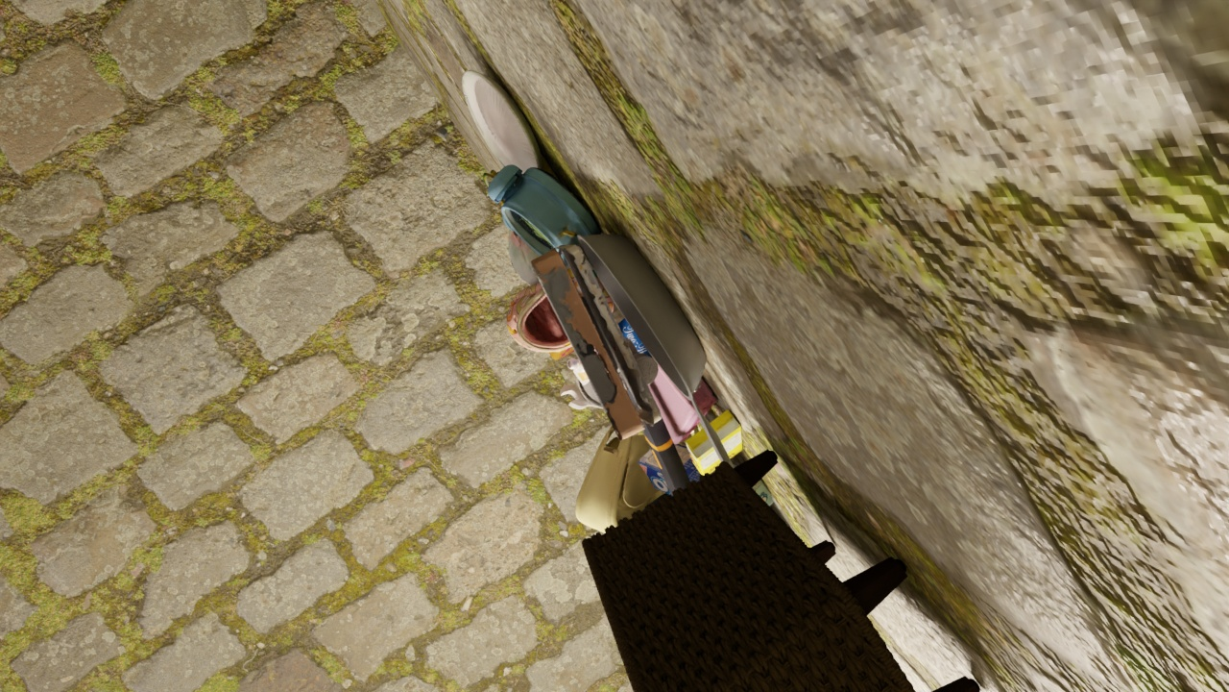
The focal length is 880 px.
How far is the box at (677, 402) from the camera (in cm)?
111.0
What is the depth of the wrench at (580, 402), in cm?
148.0
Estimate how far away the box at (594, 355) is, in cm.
95.0
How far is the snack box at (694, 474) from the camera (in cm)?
120.6
